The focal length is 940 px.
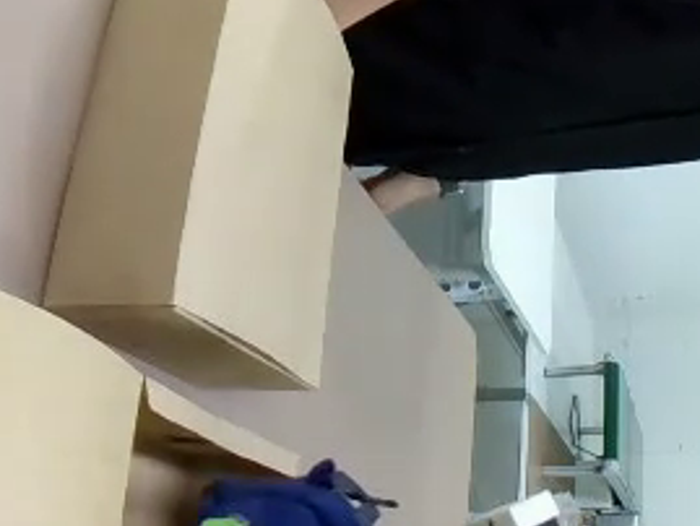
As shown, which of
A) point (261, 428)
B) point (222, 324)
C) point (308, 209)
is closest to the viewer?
point (222, 324)

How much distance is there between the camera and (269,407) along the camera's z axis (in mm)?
733

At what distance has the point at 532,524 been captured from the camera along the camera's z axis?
1.532ft

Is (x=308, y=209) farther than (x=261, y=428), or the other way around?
(x=261, y=428)

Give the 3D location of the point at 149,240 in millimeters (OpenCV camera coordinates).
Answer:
(-101, -11, 467)

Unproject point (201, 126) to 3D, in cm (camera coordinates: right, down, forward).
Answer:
(-7.7, -7.0, 47.9)

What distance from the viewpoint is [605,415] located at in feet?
8.373

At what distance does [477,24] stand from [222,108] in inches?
15.06

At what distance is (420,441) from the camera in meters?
1.055

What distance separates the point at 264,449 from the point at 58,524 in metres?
0.213

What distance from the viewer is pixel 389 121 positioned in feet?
2.963

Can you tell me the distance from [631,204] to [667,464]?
106.5cm

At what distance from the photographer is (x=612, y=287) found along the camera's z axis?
3.839 meters

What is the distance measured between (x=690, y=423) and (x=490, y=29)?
10.367 feet

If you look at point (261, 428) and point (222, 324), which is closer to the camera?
point (222, 324)

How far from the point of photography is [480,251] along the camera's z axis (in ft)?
4.953

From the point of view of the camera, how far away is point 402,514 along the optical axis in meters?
0.999

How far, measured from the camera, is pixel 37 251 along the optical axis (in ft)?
1.604

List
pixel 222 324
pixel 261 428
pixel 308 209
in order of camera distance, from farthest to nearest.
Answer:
pixel 261 428 > pixel 308 209 > pixel 222 324

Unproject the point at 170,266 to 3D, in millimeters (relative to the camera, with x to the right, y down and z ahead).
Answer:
(-88, 2, 457)

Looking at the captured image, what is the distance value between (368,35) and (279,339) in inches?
15.92

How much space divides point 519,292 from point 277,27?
1.165 meters
